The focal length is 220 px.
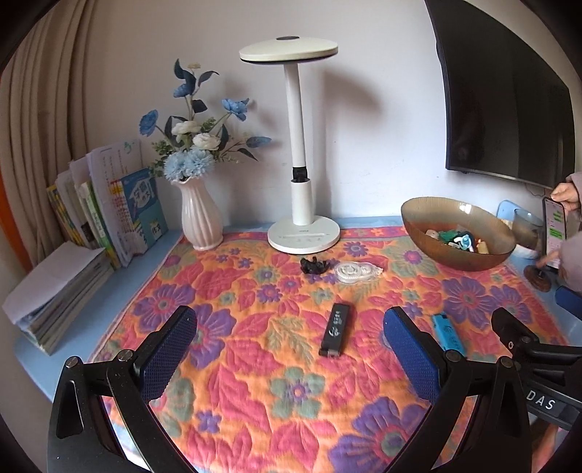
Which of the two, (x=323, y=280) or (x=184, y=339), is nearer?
(x=184, y=339)

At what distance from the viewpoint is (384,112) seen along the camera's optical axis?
449 millimetres

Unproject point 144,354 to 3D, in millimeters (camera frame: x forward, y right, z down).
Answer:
(64, -54, 42)

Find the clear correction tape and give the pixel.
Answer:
[358, 272]

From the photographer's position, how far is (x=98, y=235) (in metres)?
0.40

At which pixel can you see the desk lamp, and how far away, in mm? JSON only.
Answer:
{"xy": [304, 233], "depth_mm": 473}

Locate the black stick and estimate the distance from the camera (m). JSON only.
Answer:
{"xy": [335, 329], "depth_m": 0.252}

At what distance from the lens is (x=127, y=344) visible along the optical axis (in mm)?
239

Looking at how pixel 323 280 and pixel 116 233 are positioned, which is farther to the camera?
pixel 116 233

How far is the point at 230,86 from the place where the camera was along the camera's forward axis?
1.429 ft

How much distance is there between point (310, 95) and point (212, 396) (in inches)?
23.28

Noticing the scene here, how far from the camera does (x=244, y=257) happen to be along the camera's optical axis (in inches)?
17.13

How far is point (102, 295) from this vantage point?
1.166 feet

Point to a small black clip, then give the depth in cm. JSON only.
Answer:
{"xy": [313, 265], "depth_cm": 37.2}

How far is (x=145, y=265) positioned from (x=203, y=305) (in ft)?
0.85

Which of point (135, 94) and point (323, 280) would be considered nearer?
point (323, 280)

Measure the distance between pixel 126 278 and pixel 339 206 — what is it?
1.854ft

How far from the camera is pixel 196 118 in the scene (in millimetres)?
464

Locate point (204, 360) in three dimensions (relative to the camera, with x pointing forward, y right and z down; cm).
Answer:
(23.2, -10.1, 14.3)

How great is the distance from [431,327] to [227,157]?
0.48 m

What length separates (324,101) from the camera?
0.45m
